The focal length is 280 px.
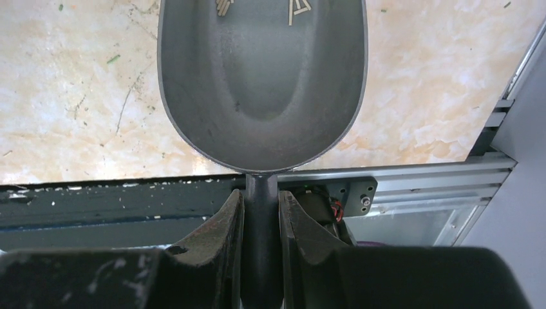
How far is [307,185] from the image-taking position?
37.1 centimetres

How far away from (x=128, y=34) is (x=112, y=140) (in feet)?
0.385

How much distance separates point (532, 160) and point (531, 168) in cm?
1.3

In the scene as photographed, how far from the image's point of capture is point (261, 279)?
0.110 m

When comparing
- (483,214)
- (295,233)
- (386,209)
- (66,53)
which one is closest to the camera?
(295,233)

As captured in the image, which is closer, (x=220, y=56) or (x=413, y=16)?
(x=220, y=56)

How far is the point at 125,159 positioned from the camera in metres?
0.319

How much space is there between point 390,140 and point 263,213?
0.934ft

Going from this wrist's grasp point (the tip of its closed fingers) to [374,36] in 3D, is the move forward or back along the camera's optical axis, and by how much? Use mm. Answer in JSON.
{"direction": "forward", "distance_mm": 125}

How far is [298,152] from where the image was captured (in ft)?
0.441

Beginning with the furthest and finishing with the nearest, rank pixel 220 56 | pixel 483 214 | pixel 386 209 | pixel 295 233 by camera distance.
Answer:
pixel 483 214
pixel 386 209
pixel 220 56
pixel 295 233

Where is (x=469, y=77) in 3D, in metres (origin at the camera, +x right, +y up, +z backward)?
(0.225, 0.090, -0.316)

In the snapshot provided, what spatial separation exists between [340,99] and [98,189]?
0.324 meters

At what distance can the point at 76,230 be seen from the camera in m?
0.363

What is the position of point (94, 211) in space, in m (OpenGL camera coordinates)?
(-0.230, -0.071, -0.355)

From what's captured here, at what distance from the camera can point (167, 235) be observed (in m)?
0.393

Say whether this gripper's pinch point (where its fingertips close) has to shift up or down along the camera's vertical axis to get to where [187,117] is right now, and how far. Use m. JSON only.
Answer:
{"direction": "up", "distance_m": 0.038}

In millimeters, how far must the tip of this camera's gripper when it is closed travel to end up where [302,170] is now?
221

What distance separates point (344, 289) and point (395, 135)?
13.45 inches

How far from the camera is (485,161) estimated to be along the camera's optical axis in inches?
16.00

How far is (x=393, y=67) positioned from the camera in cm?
29.6

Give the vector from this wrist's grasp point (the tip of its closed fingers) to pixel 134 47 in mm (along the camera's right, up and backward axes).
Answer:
(-123, 119, -102)

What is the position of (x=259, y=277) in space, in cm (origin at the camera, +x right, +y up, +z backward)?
(-0.6, -4.8, -11.0)

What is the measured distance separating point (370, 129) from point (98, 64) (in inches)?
11.72

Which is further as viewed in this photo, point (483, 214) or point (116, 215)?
point (483, 214)

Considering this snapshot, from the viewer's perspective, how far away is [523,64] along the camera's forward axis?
32.4cm
